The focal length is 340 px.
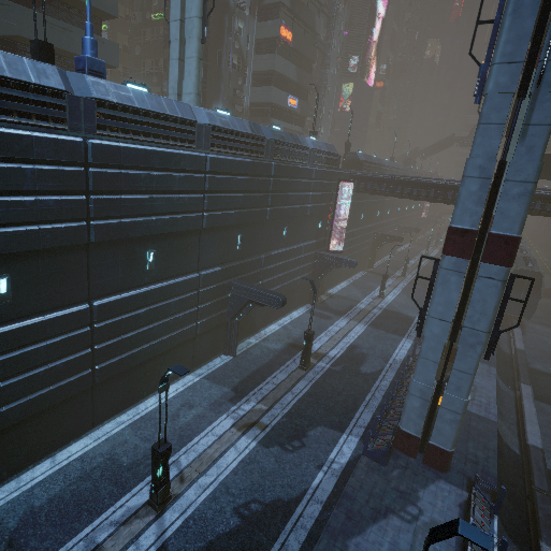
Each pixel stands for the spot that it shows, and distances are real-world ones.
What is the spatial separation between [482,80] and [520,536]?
16.9 meters

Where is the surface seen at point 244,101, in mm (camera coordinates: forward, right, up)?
(36276, -3426, 18825)

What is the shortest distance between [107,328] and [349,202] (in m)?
27.0

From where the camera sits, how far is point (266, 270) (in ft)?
78.0

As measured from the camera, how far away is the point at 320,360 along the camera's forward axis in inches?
894

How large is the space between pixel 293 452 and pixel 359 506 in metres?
3.14

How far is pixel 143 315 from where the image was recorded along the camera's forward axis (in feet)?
50.0

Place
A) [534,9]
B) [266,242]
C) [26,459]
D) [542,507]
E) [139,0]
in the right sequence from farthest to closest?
[139,0]
[266,242]
[542,507]
[26,459]
[534,9]

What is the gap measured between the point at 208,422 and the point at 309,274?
17115mm

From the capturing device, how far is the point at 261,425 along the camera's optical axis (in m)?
16.4

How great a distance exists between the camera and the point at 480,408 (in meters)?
20.0

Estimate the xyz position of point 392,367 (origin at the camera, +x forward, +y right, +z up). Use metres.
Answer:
(22.94, 7.50, -5.93)

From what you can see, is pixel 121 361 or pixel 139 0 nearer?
pixel 121 361

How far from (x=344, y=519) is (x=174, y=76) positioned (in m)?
21.9

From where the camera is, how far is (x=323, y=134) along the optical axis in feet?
177

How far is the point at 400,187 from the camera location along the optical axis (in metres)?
30.5

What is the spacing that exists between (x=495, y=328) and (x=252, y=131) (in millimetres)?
15306

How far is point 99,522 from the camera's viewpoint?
11.2 m

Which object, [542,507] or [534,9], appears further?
[542,507]

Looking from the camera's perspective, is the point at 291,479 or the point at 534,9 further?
the point at 291,479

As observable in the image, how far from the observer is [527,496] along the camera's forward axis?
16.0 metres

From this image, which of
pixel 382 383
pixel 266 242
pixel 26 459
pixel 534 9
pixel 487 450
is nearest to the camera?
pixel 534 9

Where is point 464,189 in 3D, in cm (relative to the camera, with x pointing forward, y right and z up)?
(1257, 671, 309)
